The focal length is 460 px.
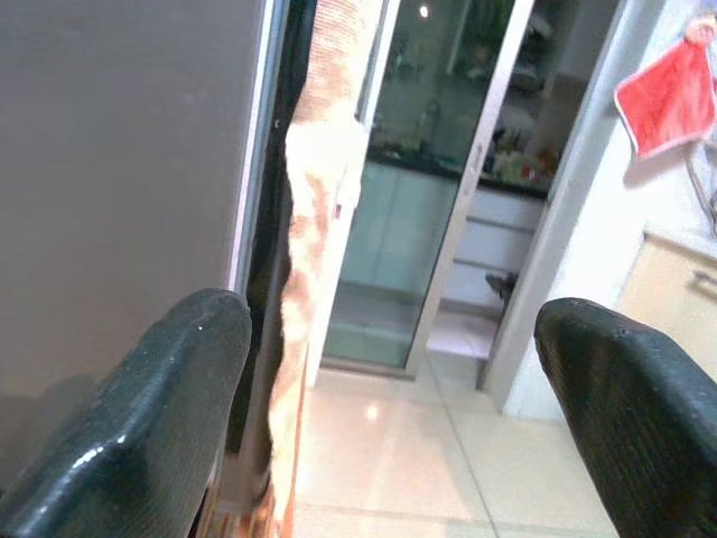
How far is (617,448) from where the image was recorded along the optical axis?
71mm

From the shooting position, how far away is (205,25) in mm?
196

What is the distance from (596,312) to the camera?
8.6 centimetres

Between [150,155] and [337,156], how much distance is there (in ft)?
0.302

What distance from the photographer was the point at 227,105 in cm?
20.8

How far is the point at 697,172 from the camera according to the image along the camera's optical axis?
1.239 meters

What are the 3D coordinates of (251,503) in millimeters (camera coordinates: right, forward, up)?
(-71, 298, -151)

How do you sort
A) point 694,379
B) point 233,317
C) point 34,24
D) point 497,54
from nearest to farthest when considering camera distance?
point 694,379 < point 233,317 < point 34,24 < point 497,54

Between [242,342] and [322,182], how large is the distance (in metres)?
0.149

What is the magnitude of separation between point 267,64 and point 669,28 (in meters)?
1.341

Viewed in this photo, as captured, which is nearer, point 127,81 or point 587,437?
point 587,437

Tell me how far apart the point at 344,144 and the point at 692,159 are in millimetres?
1356

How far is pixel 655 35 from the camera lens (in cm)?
113.5

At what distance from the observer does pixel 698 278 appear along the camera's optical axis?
1122 millimetres

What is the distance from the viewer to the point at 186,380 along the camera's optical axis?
0.068 m

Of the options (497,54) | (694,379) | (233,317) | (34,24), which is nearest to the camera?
(694,379)

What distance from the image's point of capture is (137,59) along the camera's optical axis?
19.9 cm

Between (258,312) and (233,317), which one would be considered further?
(258,312)

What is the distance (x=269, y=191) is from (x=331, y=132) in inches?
1.78

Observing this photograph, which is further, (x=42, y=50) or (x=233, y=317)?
(x=42, y=50)

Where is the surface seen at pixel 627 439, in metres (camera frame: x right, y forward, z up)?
(0.041, 0.069, -0.025)

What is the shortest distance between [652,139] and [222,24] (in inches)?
50.82

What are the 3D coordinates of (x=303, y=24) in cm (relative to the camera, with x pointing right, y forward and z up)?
(-2.6, 20.3, 11.2)
